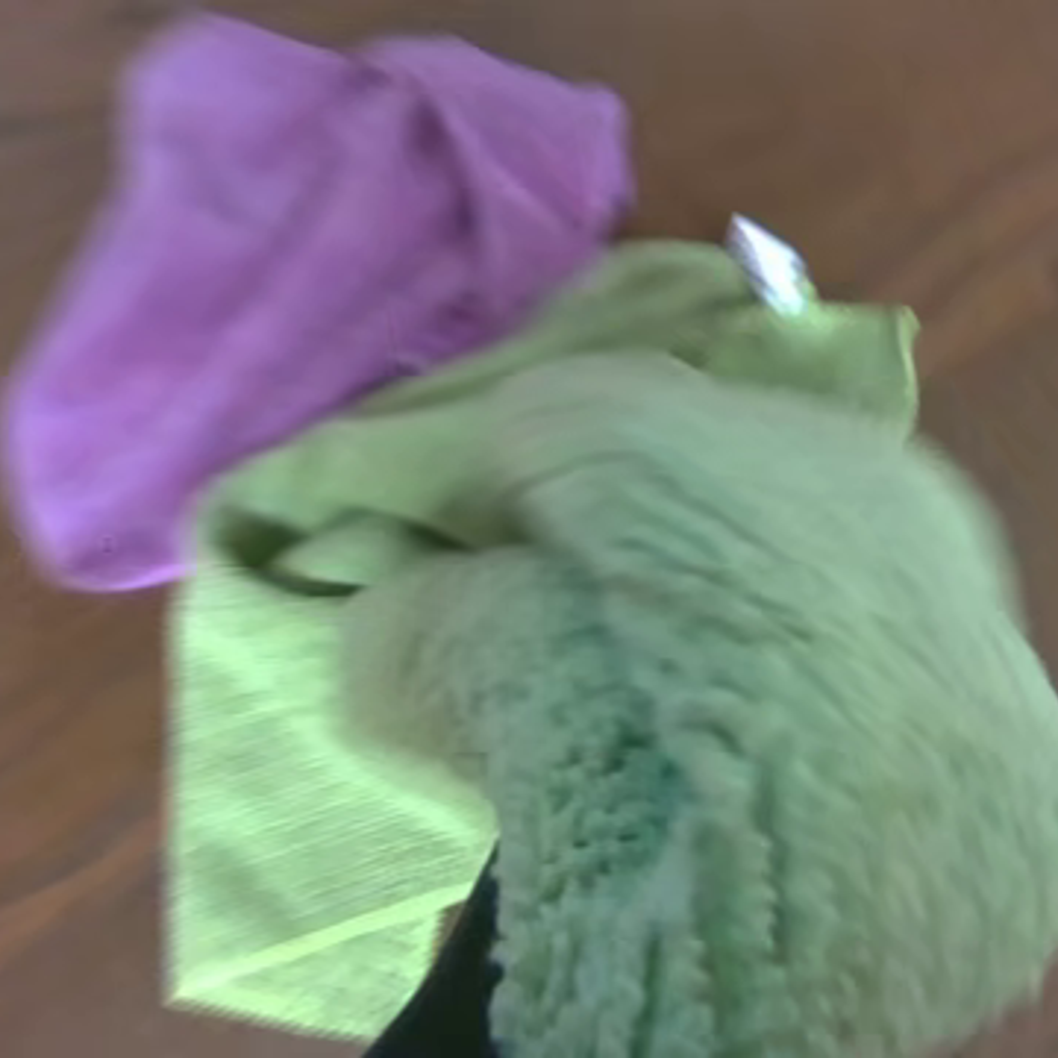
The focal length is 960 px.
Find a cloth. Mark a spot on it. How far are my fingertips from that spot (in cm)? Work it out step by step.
Where the fingertips would meet: at (562, 874), depth ~ 9.5 cm
Cloth: at (360, 201), depth ~ 26.5 cm
Forward = object depth - fingertip depth = 26.5 - 9.5 = 17.0 cm
Right of the fingertips ~ -5.7 cm
Down from the fingertips ~ -12.5 cm
Total distance = sqrt(forward**2 + right**2 + down**2) = sqrt(17.0**2 + (-5.7)**2 + (-12.5)**2) = 21.9 cm
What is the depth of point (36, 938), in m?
0.25
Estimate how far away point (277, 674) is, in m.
0.25
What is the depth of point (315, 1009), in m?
0.24
